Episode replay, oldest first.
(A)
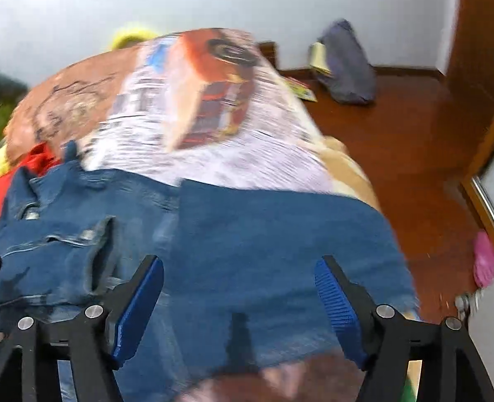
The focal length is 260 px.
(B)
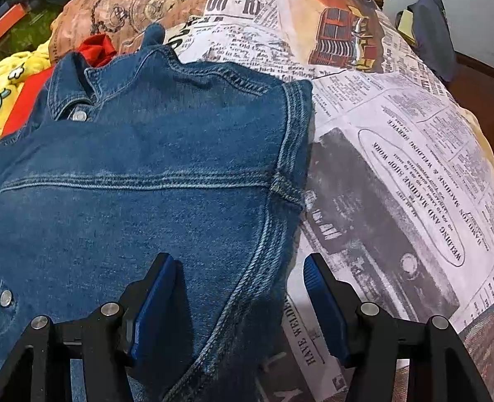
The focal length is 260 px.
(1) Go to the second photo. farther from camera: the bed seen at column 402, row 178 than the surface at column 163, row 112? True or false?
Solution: false
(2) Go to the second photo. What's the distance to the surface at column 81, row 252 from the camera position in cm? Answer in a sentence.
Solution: From the lens, the surface at column 81, row 252 is about 13.8 cm away.
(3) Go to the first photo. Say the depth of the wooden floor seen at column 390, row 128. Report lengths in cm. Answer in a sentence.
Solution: The camera is separated from the wooden floor seen at column 390, row 128 by 111.9 cm.
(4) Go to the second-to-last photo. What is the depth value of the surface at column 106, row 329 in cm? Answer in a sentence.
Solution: Looking through the camera, the surface at column 106, row 329 is about 6.3 cm away.
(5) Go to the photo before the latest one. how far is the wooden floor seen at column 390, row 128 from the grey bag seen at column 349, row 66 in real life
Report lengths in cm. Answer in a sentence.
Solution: The distance of the grey bag seen at column 349, row 66 from the wooden floor seen at column 390, row 128 is about 38.8 cm.
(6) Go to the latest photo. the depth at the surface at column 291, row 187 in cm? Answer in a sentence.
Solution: The depth of the surface at column 291, row 187 is 15.4 cm.
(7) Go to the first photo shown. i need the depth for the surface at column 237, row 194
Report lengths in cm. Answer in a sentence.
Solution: Along the camera's viewing axis, the surface at column 237, row 194 is 26.6 cm out.
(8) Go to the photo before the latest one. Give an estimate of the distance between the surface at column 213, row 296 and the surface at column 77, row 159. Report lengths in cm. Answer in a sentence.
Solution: As the crow flies, the surface at column 213, row 296 to the surface at column 77, row 159 is 32.3 cm.
